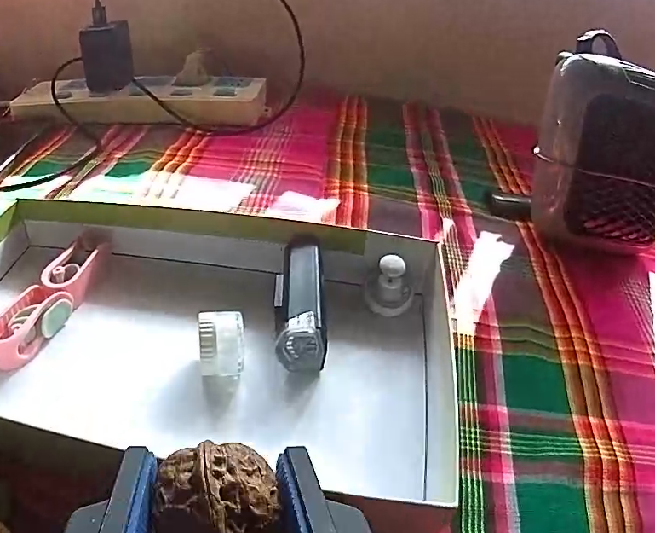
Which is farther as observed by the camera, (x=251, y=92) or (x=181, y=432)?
(x=251, y=92)

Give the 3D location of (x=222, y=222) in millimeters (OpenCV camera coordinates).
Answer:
(-54, -23, 268)

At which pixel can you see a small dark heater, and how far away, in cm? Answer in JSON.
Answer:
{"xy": [609, 153], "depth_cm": 29.8}

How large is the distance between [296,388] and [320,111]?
13.74 inches

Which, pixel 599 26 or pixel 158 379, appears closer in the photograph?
pixel 158 379

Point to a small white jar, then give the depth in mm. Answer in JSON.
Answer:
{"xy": [221, 348], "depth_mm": 207}

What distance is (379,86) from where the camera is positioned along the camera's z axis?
0.547 metres

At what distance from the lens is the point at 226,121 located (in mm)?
450

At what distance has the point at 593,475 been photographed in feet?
0.656

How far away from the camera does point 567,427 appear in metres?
0.222

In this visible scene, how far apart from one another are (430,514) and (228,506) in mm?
84

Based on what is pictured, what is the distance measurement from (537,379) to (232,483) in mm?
196

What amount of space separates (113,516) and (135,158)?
354 mm

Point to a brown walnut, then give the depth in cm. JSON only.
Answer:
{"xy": [215, 503], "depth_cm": 9.3}

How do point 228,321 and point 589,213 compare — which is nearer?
point 228,321

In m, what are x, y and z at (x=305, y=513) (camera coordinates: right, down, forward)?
(-0.003, 0.045, 0.088)

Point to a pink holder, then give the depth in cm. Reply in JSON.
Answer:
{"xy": [35, 314], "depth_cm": 21.6}

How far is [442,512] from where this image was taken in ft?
0.492

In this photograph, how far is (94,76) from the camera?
45.4 cm

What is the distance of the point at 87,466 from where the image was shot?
0.524 ft

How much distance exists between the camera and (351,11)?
0.503 meters

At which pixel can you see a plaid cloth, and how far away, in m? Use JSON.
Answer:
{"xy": [597, 443], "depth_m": 0.214}

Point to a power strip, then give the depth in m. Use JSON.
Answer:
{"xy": [136, 95], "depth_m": 0.449}
